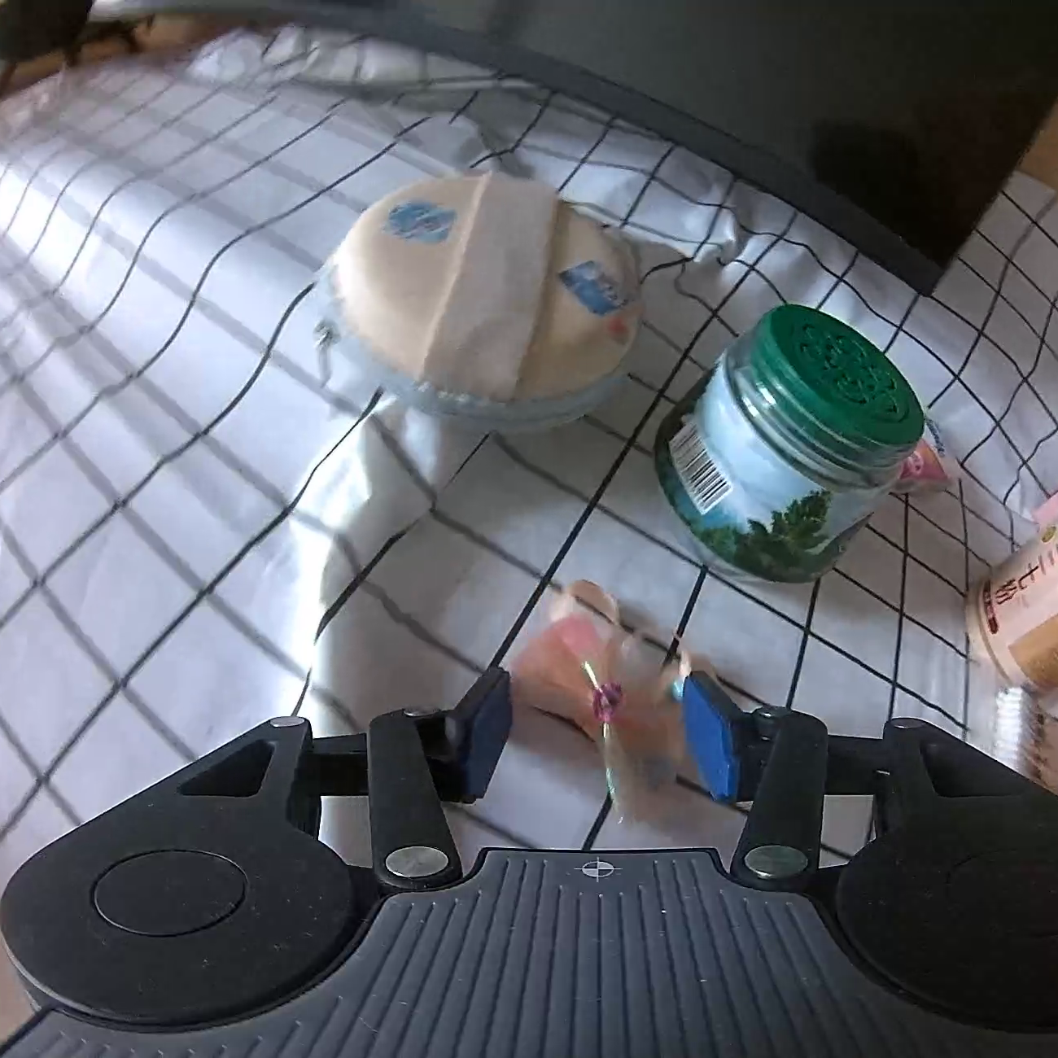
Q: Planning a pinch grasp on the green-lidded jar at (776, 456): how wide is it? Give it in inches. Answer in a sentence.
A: The green-lidded jar at (776, 456) is roughly 2.8 in across.
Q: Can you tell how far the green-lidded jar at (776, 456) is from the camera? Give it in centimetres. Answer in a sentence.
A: Seen from the camera, the green-lidded jar at (776, 456) lies at a depth of 17.3 cm.
